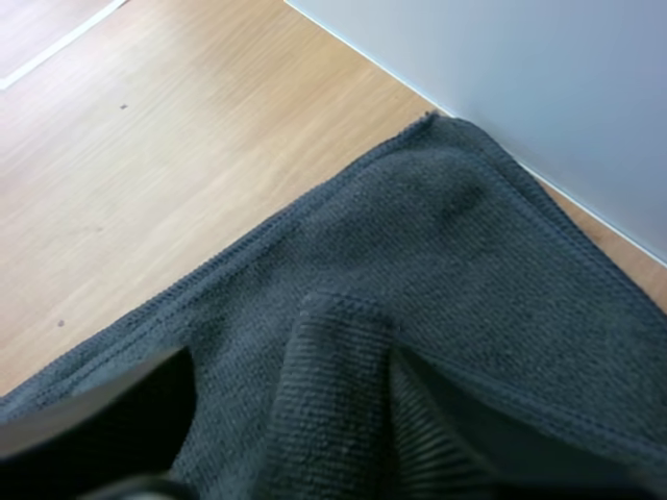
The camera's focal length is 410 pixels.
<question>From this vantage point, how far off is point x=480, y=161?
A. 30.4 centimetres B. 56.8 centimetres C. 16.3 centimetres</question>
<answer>C</answer>
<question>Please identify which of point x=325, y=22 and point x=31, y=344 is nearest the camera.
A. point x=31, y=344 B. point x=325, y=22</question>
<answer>A</answer>
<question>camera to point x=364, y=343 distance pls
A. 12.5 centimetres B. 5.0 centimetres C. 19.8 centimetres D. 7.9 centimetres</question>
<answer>A</answer>
